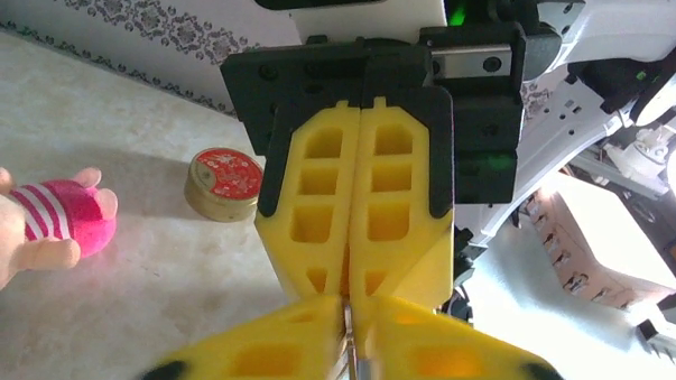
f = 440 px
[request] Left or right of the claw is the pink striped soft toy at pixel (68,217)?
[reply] Left.
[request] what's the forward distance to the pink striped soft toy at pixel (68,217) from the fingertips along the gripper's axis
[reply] 10.1 in.
